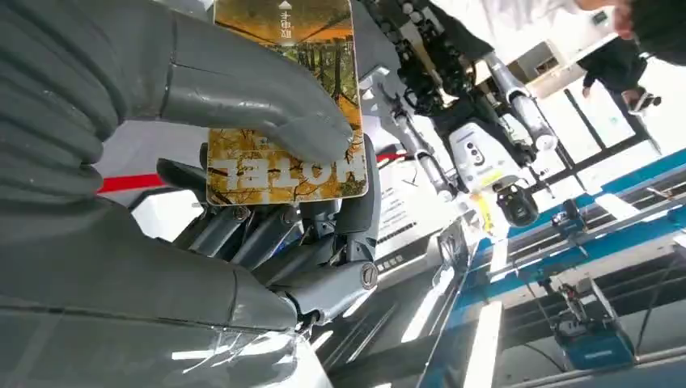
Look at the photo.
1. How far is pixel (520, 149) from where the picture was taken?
About 6.3 feet.
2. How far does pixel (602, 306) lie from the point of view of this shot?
About 6.0 feet.
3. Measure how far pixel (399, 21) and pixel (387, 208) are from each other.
About 26.7 feet.
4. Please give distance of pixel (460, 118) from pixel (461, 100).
About 0.3 feet.
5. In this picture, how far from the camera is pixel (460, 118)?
About 6.5 feet.
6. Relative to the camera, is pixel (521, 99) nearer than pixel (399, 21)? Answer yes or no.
Yes.
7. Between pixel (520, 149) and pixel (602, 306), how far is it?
About 3.1 feet.
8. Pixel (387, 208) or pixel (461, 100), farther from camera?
Pixel (387, 208).
